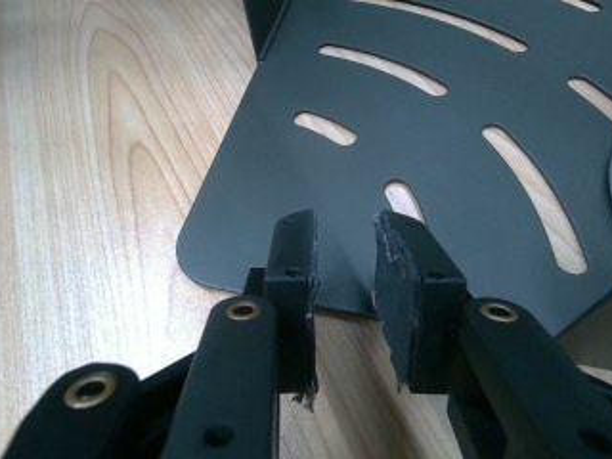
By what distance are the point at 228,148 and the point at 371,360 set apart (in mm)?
87

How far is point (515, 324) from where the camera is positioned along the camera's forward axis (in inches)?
2.41

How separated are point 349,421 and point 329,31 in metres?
0.15

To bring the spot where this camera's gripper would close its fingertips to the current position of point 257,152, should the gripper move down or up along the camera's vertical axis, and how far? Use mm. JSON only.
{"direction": "up", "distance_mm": 33}

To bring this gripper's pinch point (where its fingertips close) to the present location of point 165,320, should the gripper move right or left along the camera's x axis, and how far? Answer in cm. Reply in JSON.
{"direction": "left", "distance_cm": 4.8}

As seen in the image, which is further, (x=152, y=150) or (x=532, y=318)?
(x=152, y=150)

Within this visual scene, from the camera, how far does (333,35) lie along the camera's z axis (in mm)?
176

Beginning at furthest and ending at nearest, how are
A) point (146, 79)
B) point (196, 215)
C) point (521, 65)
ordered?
1. point (146, 79)
2. point (521, 65)
3. point (196, 215)

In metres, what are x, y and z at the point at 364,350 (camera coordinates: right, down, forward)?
(0.015, 0.031, 0.106)

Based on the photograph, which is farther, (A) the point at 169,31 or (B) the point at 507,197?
(A) the point at 169,31

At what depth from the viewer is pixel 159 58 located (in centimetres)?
18.2

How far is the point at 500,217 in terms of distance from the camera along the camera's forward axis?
0.12 m

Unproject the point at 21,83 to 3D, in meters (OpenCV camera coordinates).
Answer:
(-0.126, -0.065, 0.183)

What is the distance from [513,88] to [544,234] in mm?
61

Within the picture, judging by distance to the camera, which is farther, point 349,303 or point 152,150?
point 152,150

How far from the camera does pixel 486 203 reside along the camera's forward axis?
0.12 meters

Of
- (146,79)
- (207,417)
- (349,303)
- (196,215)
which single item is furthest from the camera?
(146,79)

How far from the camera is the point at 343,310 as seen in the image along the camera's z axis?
110 millimetres

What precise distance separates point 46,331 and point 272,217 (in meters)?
0.07

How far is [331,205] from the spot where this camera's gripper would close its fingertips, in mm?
21

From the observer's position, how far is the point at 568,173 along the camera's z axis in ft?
0.41

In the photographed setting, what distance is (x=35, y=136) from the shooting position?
163 mm

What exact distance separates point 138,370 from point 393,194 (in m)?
0.09

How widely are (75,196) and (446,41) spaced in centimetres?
15.2

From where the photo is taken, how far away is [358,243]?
0.12 metres

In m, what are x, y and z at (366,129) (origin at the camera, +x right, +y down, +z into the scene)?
(0.021, -0.035, 0.145)

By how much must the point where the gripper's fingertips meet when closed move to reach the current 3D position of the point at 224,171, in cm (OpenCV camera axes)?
(-3.6, -2.6, 2.9)
